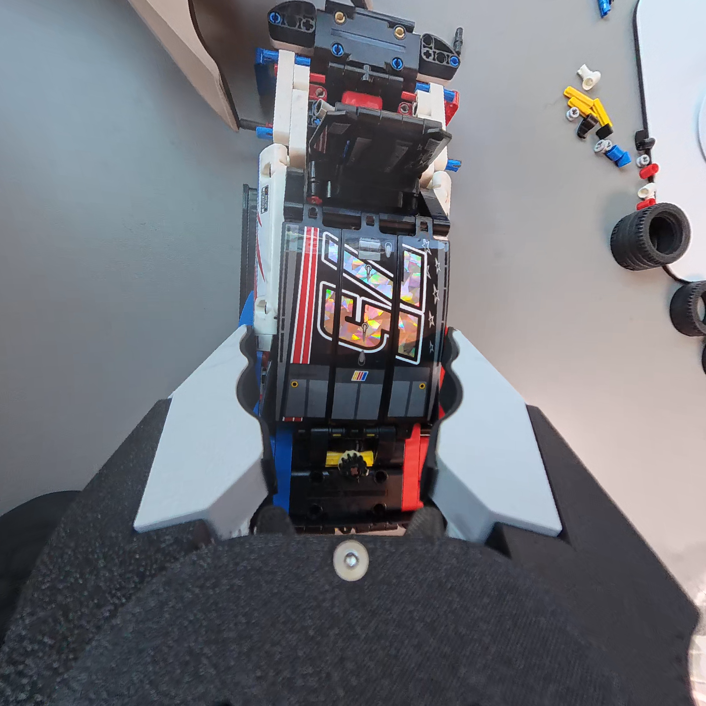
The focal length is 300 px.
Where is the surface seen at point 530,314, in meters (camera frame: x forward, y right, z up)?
(0.215, 0.129, 0.028)

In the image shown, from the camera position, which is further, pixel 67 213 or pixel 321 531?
pixel 67 213

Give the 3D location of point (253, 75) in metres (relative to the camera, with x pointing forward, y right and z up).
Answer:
(0.180, -0.060, 0.169)

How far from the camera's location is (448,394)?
0.340 feet

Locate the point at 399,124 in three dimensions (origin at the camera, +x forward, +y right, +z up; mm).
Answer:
(111, 18, 86)

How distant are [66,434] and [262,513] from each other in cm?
17.8

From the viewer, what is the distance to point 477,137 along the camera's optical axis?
8.07 inches

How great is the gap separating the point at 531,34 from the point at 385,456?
30.5 centimetres

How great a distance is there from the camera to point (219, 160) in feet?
0.583

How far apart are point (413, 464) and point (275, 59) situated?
220 mm

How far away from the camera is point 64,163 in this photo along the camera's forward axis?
0.538ft

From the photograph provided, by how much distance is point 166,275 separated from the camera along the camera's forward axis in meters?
0.174

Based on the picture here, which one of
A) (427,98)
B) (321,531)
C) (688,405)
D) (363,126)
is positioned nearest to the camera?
(363,126)

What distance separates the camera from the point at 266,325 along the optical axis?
139 millimetres

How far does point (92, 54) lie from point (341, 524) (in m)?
0.285

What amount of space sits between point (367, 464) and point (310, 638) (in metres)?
0.105

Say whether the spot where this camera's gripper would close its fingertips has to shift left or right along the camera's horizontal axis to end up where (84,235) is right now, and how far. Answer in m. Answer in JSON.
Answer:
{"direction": "left", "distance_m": 0.151}

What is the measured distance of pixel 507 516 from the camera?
6.0 centimetres

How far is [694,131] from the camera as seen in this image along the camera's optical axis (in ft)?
0.759

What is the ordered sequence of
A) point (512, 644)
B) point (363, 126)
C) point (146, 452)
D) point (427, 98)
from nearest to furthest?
point (512, 644)
point (146, 452)
point (363, 126)
point (427, 98)

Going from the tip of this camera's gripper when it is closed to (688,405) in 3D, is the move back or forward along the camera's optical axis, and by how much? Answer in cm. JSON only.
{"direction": "forward", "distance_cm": 8.8}

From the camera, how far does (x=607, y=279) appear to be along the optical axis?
0.739ft

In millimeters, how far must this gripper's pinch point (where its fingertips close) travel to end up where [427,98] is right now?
132

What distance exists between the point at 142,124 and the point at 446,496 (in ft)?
0.790

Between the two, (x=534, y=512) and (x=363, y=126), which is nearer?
(x=534, y=512)

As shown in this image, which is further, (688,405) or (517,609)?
(688,405)

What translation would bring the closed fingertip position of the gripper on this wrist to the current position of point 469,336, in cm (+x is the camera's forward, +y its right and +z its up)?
(5.5, 8.2, -0.3)
